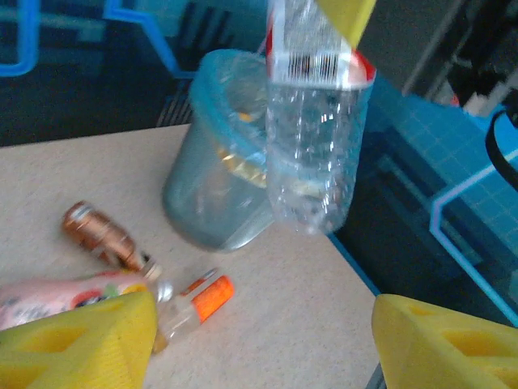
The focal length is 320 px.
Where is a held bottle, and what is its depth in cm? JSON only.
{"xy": [316, 146], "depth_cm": 19.4}
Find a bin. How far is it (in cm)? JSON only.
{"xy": [219, 170], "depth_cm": 46.0}
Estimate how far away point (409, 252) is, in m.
0.736
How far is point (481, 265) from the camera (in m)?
0.647
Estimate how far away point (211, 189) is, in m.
0.489
